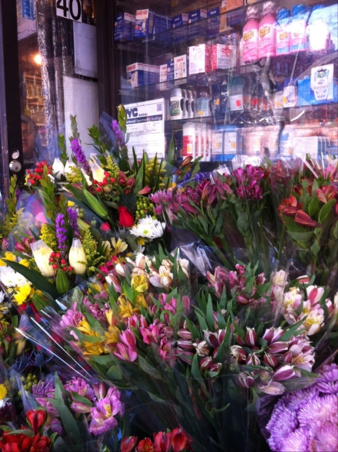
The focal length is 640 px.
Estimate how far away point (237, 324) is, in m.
1.035
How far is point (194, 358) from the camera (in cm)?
101.9
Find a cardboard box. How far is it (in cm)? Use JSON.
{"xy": [199, 59], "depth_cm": 219.5}
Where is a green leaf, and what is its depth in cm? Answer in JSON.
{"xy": [34, 278], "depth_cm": 120.5}
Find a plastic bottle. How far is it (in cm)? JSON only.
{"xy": [251, 36], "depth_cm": 207.4}
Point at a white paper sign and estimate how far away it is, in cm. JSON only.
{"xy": [146, 127], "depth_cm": 235.3}
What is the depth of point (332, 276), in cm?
110.0
